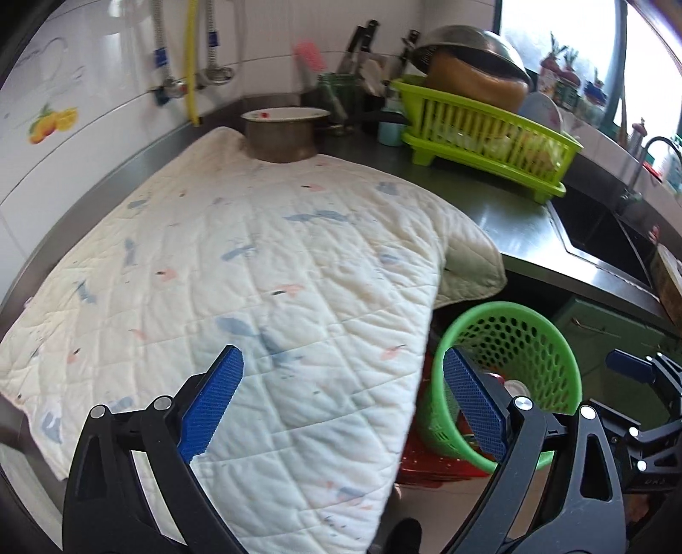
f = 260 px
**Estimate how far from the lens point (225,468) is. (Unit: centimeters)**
~16.3 cm

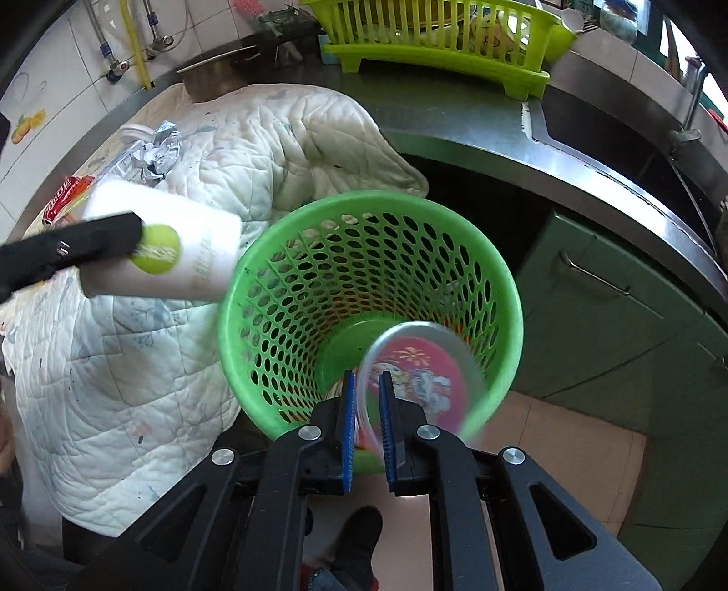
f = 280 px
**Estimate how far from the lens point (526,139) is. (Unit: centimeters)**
~24.2 cm

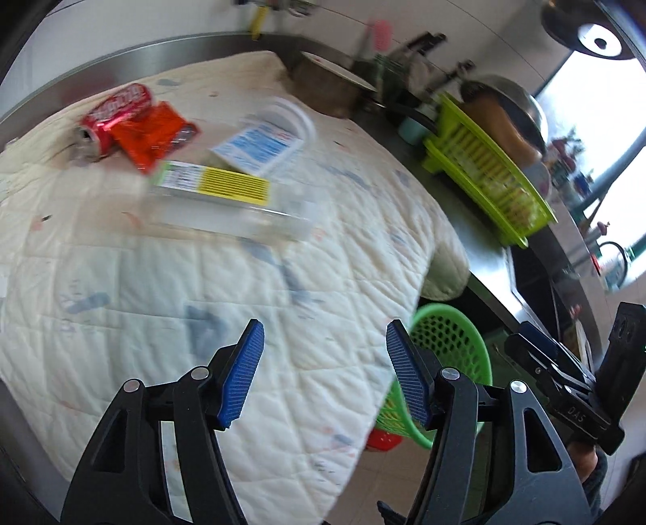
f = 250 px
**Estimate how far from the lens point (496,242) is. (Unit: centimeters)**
~54.6 cm

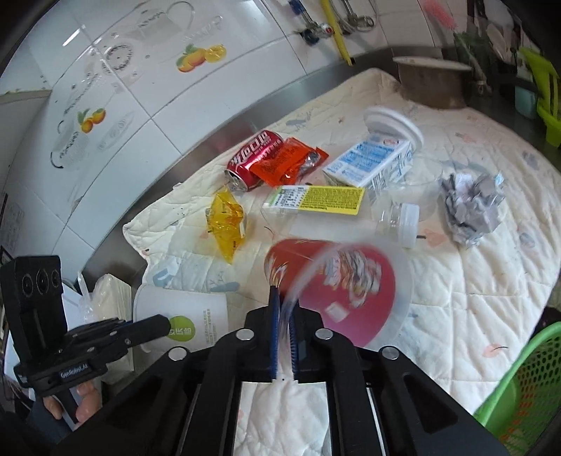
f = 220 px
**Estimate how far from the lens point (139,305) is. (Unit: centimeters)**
~14.8 cm

